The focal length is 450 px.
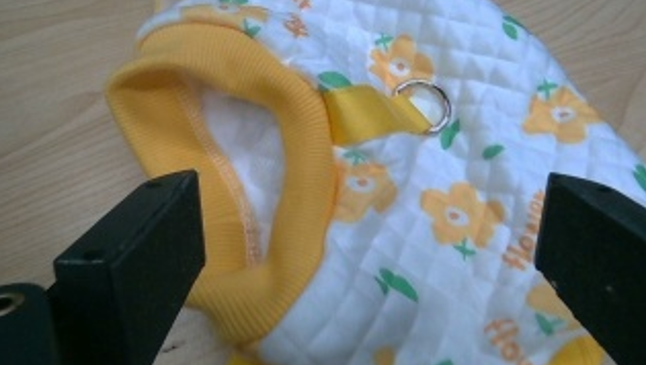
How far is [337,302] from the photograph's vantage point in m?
0.119

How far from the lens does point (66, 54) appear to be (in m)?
0.204

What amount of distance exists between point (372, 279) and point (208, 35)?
99 millimetres

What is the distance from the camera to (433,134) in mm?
180

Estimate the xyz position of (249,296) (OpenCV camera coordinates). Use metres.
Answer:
(-0.020, 0.031, 0.121)

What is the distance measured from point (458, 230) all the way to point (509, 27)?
0.085 meters

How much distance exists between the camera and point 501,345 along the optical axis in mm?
128

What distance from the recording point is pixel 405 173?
0.157 metres

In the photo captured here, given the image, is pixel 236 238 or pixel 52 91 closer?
pixel 236 238

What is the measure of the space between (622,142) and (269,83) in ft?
0.424

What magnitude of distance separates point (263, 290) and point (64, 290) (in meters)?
0.062

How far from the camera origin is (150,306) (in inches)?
2.93

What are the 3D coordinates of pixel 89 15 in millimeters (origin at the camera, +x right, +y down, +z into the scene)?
(-114, -82, 215)

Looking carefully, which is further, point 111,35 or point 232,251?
point 111,35

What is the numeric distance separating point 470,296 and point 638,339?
0.072 meters

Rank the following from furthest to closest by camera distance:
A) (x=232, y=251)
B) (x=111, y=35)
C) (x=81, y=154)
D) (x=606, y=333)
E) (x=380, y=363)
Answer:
1. (x=111, y=35)
2. (x=81, y=154)
3. (x=232, y=251)
4. (x=380, y=363)
5. (x=606, y=333)

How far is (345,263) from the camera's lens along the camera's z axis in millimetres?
127

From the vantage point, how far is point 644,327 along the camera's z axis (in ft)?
0.225

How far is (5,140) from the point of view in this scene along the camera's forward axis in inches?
7.13

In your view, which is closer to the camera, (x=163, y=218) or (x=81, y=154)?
(x=163, y=218)

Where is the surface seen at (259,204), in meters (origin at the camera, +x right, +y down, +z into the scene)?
(-0.023, 0.008, 0.165)

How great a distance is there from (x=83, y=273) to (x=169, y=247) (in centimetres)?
1.9

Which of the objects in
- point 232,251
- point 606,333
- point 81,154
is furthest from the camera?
point 81,154
